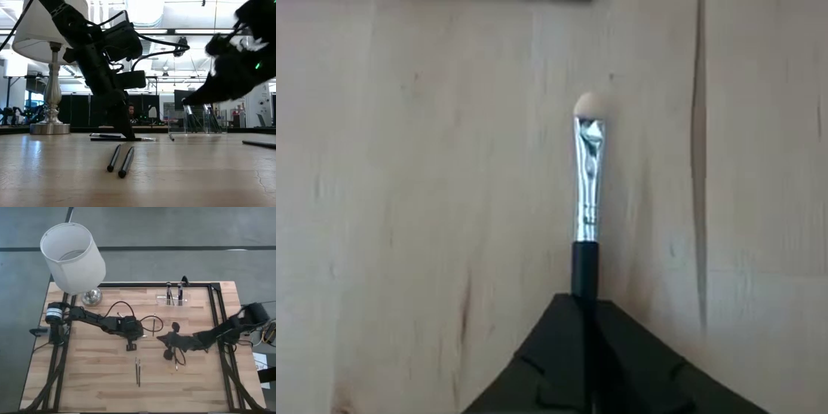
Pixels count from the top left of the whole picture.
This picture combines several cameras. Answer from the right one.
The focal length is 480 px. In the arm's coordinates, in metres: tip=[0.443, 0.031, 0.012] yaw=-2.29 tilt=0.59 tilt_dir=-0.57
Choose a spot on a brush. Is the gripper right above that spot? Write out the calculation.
Brush: at (586, 187)
Going straight down, the gripper lands at: (592, 320)
Error right in the picture ≈ -0.001 m
Error up in the picture ≈ 0.031 m
Picture right, in the arm's axes = (cos(yaw), sin(yaw)) = (cos(-2.29), sin(-2.29)) = (-0.659, -0.752)
Picture up, in the arm's axes = (-sin(yaw), cos(yaw)) = (0.752, -0.659)
Move = error right × picture right + error up × picture up = -0.001 × (-0.659, -0.752) + 0.031 × (0.752, -0.659) = (0.024, -0.020) m
Goal = tip + move = (0.443, 0.031) + (0.024, -0.020) = (0.467, 0.011) m
Length of the move = √(0.024² + (-0.020)²) = 0.031 m
Lined up (within 0.02 m)? 0.031 ≥ 0.02, so no
